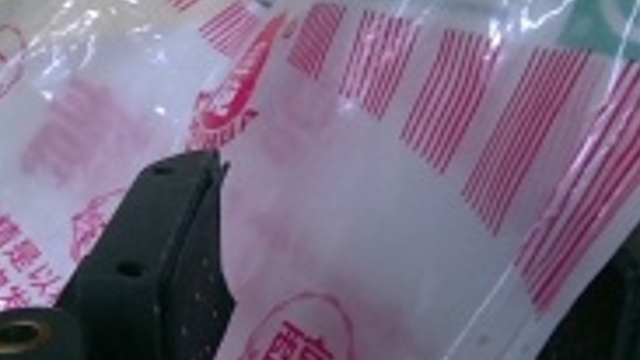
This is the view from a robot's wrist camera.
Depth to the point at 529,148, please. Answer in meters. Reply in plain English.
Somewhere near 0.075 metres.
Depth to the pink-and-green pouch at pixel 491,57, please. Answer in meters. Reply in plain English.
Somewhere near 0.081 metres.
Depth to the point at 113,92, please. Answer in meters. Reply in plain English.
Somewhere near 0.130 metres.
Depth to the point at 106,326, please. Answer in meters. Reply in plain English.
Somewhere near 0.072 metres.
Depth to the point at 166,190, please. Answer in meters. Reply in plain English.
Somewhere near 0.087 metres.
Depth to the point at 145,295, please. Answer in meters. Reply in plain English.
Somewhere near 0.071 metres.
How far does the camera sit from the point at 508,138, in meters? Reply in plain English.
0.077 metres from the camera.
